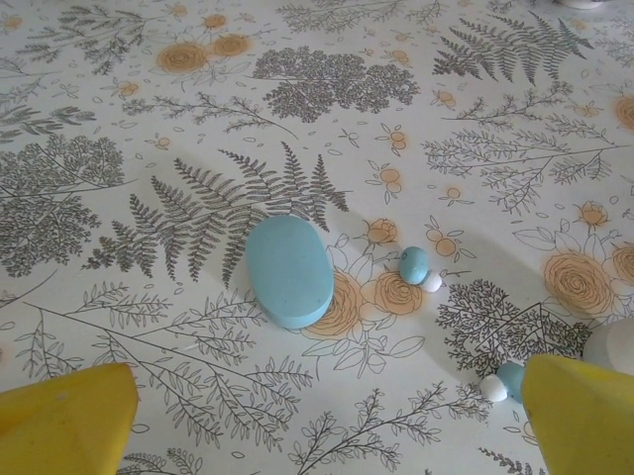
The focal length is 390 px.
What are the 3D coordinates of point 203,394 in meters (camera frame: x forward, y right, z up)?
(0.186, -0.057, -0.076)

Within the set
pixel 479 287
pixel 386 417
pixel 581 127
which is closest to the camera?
pixel 386 417

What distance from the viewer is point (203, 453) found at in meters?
0.173

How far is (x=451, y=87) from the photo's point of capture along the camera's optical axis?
0.307 m

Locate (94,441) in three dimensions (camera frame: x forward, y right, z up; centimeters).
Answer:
(8.0, -4.7, -4.3)

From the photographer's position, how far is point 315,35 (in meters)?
0.335

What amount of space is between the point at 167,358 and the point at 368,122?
20.5 cm

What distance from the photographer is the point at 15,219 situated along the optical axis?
231 mm

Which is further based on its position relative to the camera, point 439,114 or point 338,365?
point 439,114

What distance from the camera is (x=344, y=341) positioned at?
0.661 ft

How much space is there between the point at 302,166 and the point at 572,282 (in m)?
0.179

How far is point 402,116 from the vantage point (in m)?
0.288

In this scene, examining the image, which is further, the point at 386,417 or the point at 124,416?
the point at 386,417

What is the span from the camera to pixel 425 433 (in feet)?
0.593

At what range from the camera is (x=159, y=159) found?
259 millimetres

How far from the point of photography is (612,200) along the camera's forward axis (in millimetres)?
255

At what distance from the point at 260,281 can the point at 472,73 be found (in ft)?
0.835

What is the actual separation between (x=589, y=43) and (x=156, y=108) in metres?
0.378

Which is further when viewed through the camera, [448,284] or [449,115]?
[449,115]

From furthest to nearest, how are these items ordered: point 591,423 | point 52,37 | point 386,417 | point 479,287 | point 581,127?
point 52,37 > point 581,127 > point 479,287 > point 386,417 > point 591,423

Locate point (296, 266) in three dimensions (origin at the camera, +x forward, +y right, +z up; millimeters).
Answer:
(193, -12, -14)

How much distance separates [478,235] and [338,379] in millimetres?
123

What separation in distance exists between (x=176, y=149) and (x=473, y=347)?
22.3 centimetres
